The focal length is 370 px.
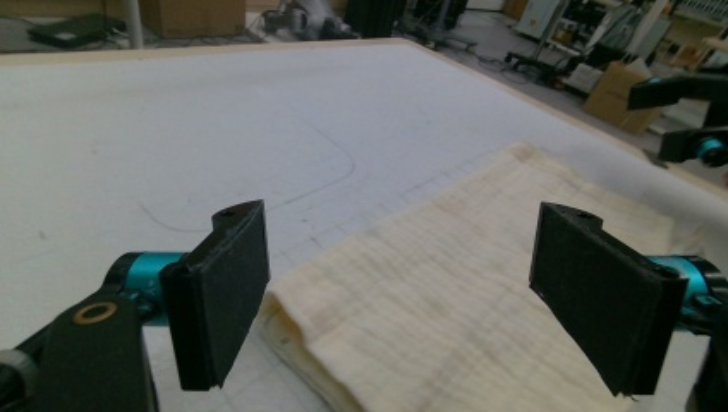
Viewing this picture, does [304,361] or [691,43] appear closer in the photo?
[304,361]

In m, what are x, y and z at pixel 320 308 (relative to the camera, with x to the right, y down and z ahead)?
(-0.021, 0.048, 0.175)

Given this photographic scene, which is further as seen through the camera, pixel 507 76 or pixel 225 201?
pixel 507 76

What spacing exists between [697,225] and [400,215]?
29.0 centimetres

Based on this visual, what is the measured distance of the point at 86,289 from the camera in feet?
0.513

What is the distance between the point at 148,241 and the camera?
7.19 inches

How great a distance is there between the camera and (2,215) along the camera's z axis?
0.175 meters

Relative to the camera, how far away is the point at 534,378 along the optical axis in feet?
0.568

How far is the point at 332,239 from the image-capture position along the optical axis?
21.4 cm

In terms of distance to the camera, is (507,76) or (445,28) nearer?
(507,76)

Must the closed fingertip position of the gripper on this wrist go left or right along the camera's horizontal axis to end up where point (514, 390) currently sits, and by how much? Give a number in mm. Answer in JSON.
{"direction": "right", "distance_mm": 57}

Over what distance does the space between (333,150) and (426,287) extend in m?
0.137

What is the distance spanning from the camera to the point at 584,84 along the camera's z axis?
294.3 cm

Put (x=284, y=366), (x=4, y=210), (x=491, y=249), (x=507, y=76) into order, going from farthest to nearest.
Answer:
(x=507, y=76), (x=491, y=249), (x=4, y=210), (x=284, y=366)

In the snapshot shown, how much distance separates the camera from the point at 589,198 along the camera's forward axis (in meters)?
0.317

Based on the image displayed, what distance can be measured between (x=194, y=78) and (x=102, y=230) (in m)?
0.198

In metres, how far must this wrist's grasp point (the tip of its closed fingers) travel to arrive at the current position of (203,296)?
0.062

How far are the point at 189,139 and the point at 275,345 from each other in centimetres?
16.7

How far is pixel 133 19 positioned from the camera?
5.246 feet

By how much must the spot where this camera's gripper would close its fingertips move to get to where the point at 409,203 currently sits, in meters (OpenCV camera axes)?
(0.022, -0.009, 0.145)

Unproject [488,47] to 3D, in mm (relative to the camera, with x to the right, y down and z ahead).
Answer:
(1238, -1586, 3702)

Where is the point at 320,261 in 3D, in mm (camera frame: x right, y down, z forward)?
(-23, 29, 198)

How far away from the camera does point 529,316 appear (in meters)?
0.202

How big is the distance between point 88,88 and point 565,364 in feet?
1.188

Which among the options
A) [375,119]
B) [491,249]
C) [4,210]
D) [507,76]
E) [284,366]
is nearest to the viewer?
[284,366]

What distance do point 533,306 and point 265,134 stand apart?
0.217 metres

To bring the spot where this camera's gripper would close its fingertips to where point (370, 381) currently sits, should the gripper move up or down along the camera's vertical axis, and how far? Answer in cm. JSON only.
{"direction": "down", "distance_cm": 6.5}
